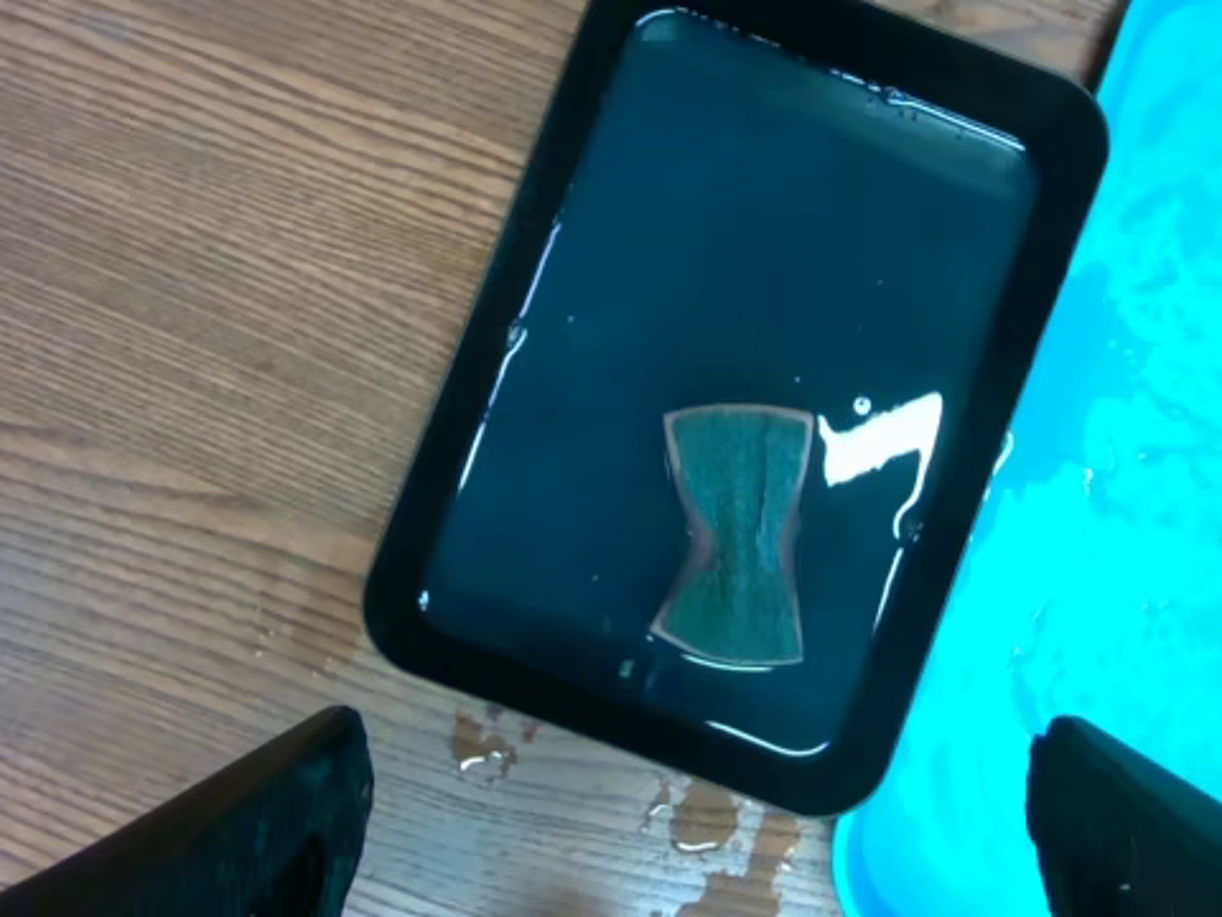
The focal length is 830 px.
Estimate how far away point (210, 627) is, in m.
0.31
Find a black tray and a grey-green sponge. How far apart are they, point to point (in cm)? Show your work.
Black tray: at (472, 485), depth ≈ 31.1 cm
Grey-green sponge: at (739, 533), depth ≈ 29.4 cm
Difference in the image plane ≈ 10.1 cm
Depth difference = 31.1 - 29.4 = 1.7 cm
Distance = √(difference in the image plane² + depth difference²) = √(10.1² + 1.7²) = 10.2 cm
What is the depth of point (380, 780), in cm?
31.1
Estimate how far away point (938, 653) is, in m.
0.32
